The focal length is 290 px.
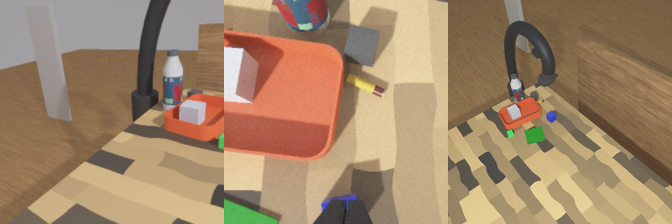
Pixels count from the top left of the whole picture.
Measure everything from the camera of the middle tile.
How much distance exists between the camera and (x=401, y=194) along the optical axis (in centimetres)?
31.2

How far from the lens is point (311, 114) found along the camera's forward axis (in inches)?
12.99

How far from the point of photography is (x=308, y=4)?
278 mm

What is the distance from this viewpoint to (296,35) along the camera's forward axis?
34.9 centimetres

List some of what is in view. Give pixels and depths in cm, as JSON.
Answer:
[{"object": "tray", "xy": [259, 124], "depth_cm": 33.3}, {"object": "block", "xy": [361, 45], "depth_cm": 30.7}, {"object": "battery", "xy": [365, 85], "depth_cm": 32.3}]
